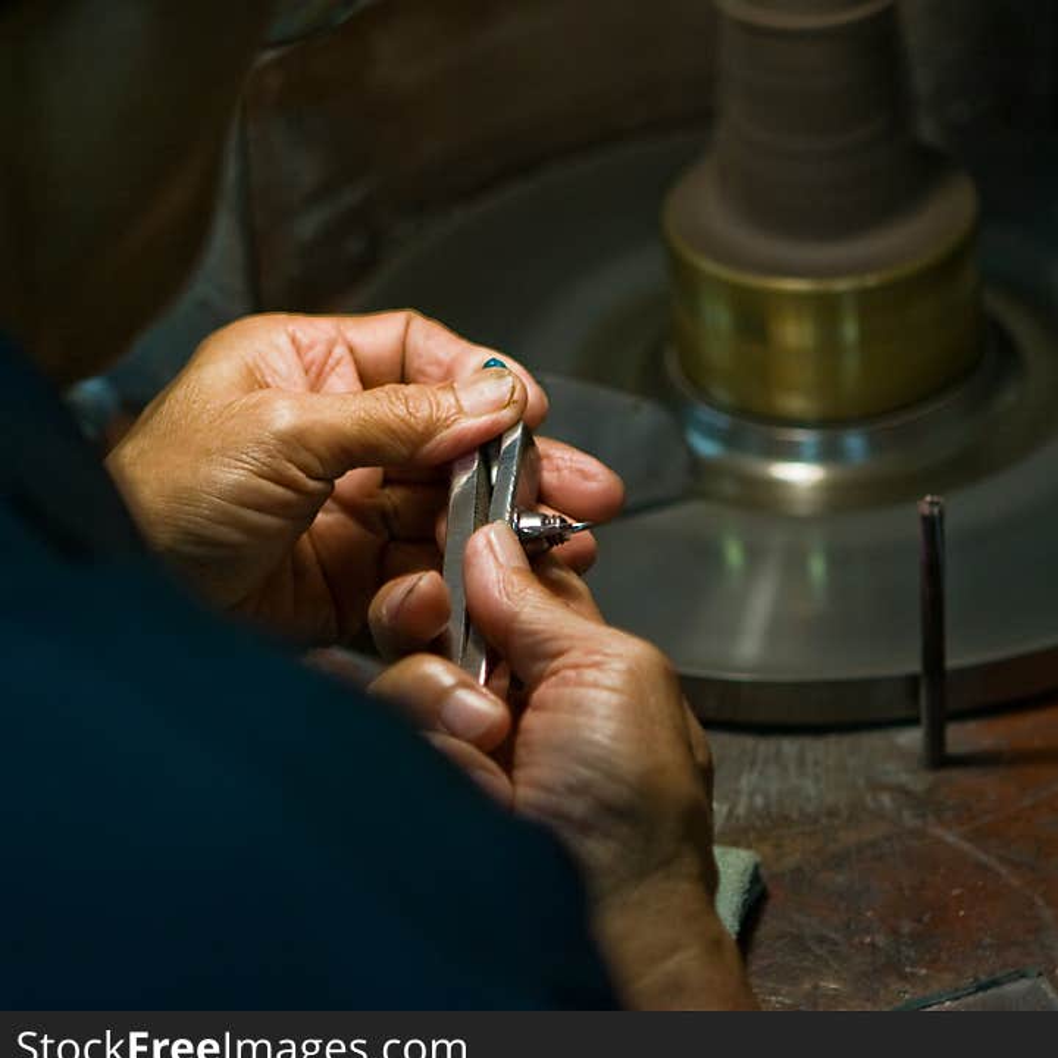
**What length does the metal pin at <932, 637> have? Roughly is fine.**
Roughly 9cm at its longest.

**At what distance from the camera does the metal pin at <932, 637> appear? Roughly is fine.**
It's roughly 104cm from the lens.

